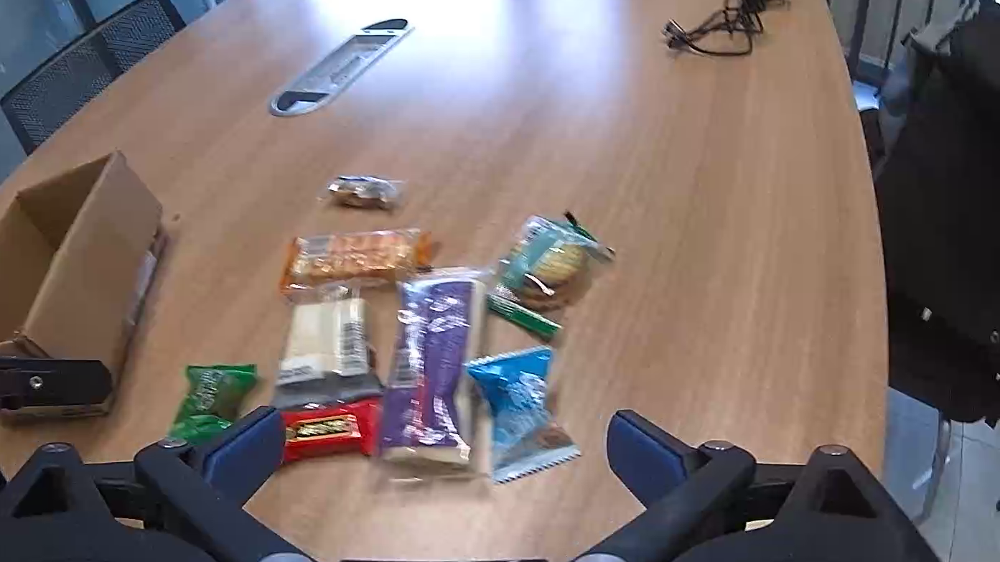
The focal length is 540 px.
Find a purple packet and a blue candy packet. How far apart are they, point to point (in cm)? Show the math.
Purple packet: pixel (427, 405), depth ~ 27.3 cm
Blue candy packet: pixel (530, 443), depth ~ 26.4 cm
Gap in the image plane ~ 5.6 cm
Depth gap = 27.3 - 26.4 = 0.9 cm
Total distance = sqrt(gap in the image plane**2 + depth gap**2) = sqrt(5.6**2 + 0.9**2) = 5.7 cm
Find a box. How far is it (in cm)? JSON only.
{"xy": [60, 275], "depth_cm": 30.3}
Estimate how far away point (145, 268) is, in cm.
41.1
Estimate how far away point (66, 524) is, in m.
0.06
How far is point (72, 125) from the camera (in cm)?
77.6
